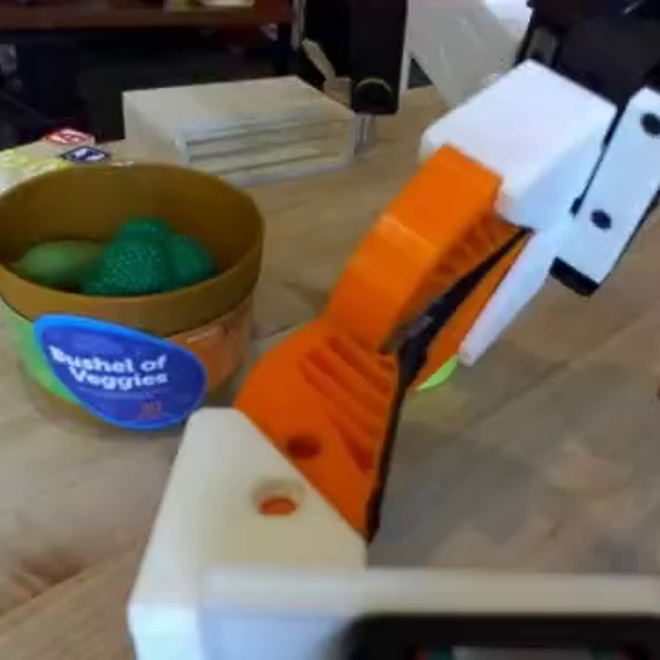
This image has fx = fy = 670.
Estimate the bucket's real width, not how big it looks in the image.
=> 11.4cm
